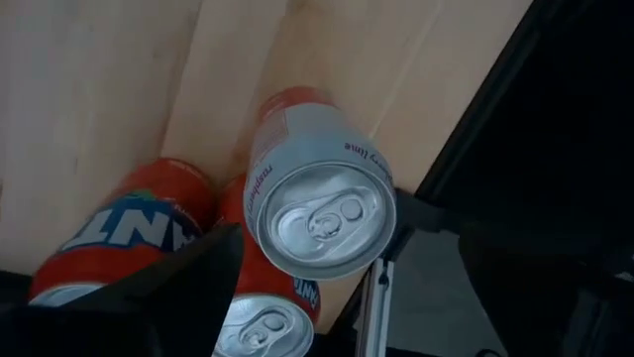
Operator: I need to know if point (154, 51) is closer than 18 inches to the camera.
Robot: yes
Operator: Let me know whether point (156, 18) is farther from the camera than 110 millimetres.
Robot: yes
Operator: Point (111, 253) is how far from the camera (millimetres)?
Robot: 134 millimetres
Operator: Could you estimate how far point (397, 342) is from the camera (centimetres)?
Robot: 35.8 centimetres
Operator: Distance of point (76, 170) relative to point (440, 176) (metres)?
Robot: 0.277 metres
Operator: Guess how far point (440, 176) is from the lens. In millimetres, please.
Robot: 268 millimetres
